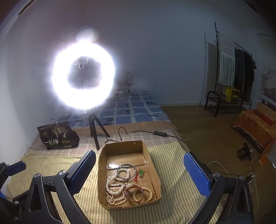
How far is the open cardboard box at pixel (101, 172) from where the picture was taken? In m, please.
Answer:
0.310 m
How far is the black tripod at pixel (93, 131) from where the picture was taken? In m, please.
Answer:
0.471 m
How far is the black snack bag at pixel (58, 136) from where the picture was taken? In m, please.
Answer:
0.434 m
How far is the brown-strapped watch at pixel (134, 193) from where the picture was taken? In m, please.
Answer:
0.274 m
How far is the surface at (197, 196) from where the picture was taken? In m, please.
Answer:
0.241 m
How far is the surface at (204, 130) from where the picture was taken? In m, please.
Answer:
1.156 m
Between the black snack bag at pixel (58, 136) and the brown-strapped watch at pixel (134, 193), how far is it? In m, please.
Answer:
0.464 m
